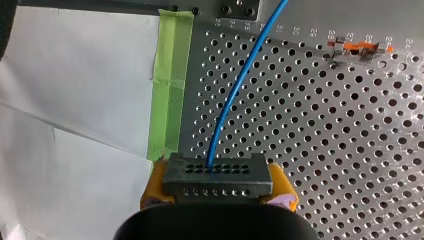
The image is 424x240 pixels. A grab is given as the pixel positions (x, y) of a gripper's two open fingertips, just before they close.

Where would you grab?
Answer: [[349, 65], [358, 33]]

